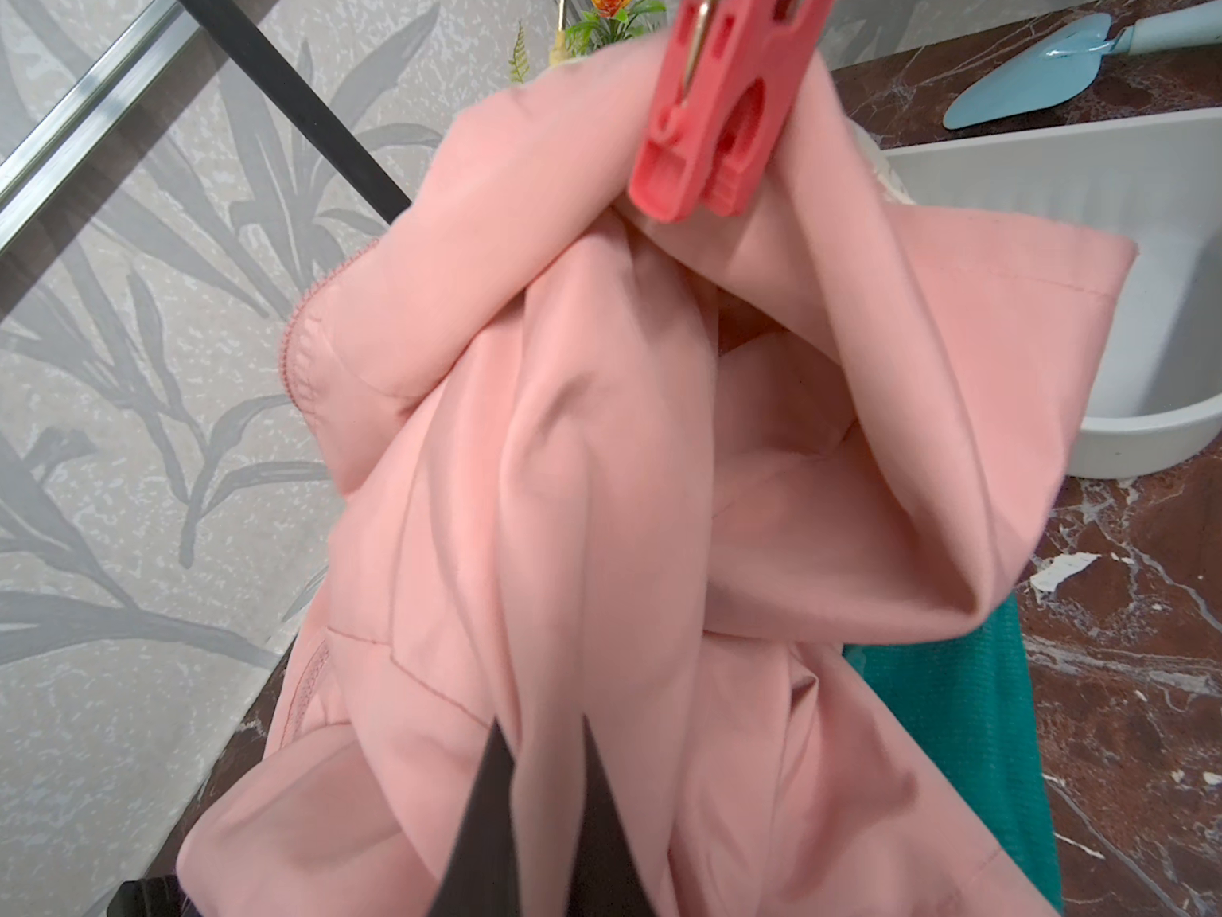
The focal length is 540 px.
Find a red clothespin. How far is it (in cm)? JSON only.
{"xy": [746, 30], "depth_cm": 7.0}
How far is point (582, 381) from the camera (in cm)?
10.3
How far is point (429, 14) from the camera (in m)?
0.58
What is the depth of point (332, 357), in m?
0.13
